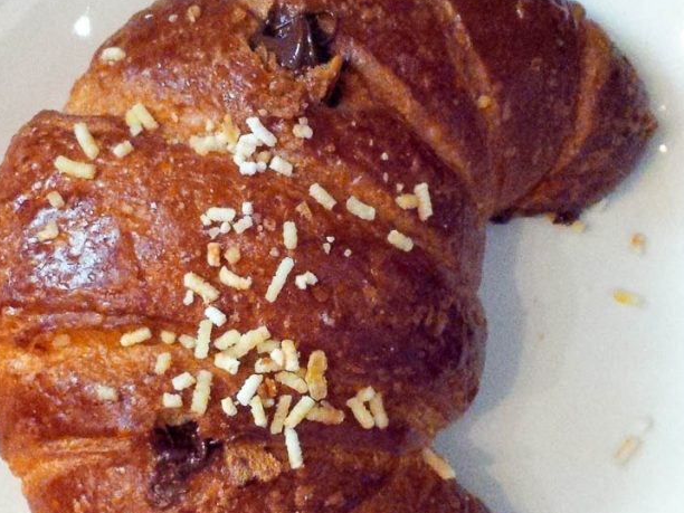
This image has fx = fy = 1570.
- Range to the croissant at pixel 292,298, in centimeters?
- Maybe 25.7 centimeters.
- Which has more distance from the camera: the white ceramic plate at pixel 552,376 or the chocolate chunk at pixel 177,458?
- the white ceramic plate
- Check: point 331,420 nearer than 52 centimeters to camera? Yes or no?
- yes
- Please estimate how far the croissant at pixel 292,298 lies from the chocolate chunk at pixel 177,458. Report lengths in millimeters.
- 32 millimeters
